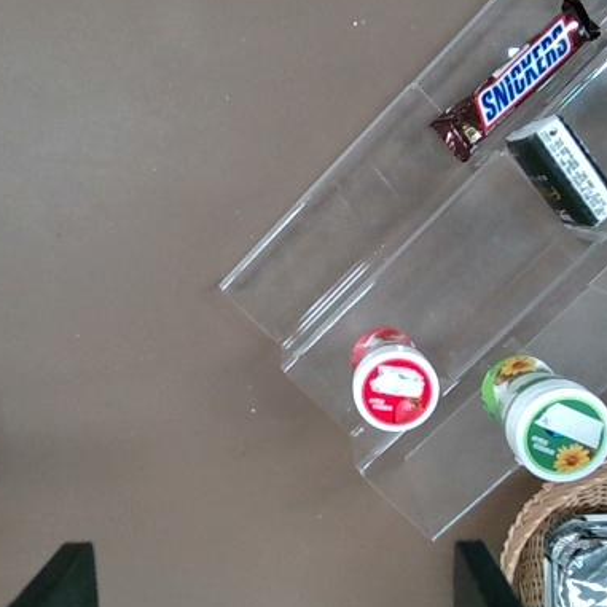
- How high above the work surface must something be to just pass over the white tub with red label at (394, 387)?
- 173 mm.
